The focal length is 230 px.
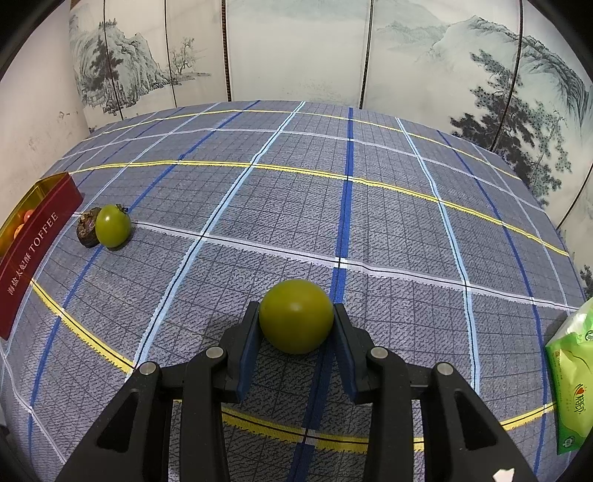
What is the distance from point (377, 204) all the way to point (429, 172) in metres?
0.125

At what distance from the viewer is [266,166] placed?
231mm

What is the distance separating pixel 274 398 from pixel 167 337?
0.234 ft

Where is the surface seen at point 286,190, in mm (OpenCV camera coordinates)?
(-7, -55, 202)

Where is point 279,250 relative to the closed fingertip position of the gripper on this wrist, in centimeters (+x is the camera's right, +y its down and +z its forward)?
(-1.1, -3.7, 2.8)

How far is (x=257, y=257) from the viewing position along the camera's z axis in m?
0.153

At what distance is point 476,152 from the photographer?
343mm

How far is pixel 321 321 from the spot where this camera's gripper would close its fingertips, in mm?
35

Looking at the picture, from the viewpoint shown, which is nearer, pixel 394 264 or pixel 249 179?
pixel 394 264

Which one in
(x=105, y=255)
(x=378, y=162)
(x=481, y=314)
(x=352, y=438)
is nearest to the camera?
(x=352, y=438)

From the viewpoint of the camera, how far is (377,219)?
180 millimetres

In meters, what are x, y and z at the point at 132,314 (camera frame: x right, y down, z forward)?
(-0.108, 0.042, 0.120)

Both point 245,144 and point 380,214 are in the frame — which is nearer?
point 380,214

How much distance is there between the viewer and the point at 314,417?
0.294ft

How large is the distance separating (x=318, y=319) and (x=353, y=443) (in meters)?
0.069

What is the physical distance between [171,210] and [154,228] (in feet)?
0.081

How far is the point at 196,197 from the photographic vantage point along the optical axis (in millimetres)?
197

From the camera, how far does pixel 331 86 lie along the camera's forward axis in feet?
2.048

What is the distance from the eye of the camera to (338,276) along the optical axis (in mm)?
144

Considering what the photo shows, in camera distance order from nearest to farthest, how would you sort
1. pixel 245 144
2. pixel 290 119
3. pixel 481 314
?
pixel 481 314 < pixel 245 144 < pixel 290 119

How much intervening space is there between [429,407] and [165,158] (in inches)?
13.85

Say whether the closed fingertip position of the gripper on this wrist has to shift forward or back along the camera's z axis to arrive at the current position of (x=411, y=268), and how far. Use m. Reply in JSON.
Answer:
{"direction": "forward", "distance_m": 0.019}

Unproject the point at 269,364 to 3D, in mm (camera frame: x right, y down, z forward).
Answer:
(-13, 59, 108)

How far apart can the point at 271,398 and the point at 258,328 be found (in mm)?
38

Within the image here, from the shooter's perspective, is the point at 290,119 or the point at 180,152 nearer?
the point at 180,152

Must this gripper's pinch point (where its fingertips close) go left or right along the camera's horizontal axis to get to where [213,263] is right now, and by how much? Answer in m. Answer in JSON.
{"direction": "left", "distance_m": 0.056}

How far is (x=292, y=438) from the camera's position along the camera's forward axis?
82 millimetres
